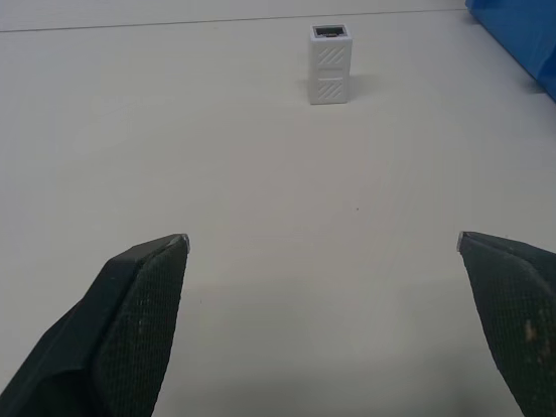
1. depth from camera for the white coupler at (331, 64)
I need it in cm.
19.6 centimeters
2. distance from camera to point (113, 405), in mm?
62 millimeters
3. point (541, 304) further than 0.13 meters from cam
nope
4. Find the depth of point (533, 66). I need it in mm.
215 millimeters
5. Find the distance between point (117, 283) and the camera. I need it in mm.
71 millimeters
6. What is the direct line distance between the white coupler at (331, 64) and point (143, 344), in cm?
16.4 centimeters
